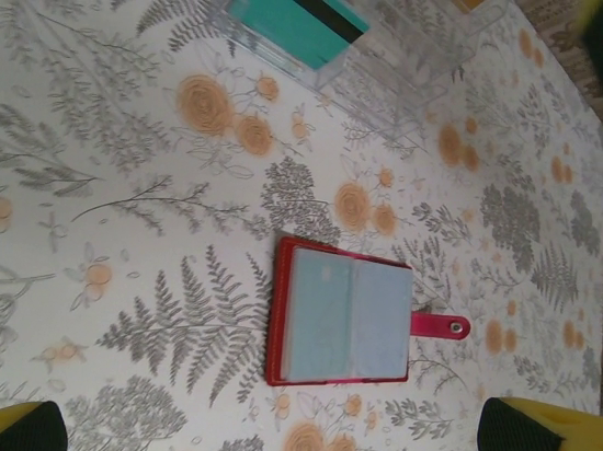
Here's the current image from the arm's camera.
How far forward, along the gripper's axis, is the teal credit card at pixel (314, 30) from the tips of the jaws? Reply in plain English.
The teal credit card at pixel (314, 30) is 27.1 centimeters ahead.
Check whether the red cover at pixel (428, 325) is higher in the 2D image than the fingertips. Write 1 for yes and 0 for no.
1.
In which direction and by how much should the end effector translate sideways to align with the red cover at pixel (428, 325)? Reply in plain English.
That's 14.8 centimeters to the right.
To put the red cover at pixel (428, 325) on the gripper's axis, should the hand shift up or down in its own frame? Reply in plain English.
In the end effector's frame, the vertical direction toward the red cover at pixel (428, 325) is down.
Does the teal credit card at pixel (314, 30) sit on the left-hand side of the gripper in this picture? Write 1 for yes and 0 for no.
0
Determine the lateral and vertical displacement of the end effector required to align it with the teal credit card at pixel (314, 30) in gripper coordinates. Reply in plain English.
In the gripper's own frame, pointing the fingers straight at the teal credit card at pixel (314, 30) calls for a shift of 3.4 centimeters to the right and 8.9 centimeters up.
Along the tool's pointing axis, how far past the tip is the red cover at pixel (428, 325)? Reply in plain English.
25.6 centimeters along the approach axis.
